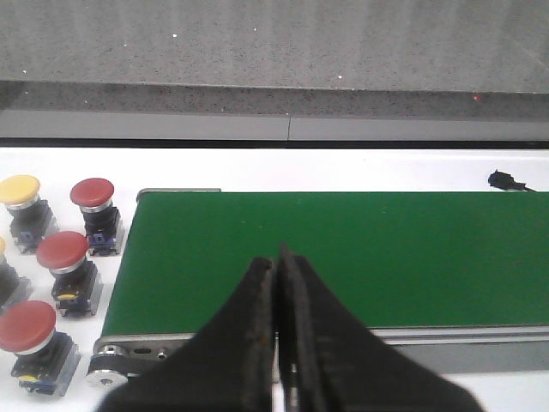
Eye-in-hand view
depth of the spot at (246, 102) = 53.7 cm
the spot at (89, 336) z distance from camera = 37.0 cm
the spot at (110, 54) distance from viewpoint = 56.1 cm
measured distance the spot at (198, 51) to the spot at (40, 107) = 21.4 cm
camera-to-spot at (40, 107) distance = 53.0 cm
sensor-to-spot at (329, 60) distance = 58.8 cm
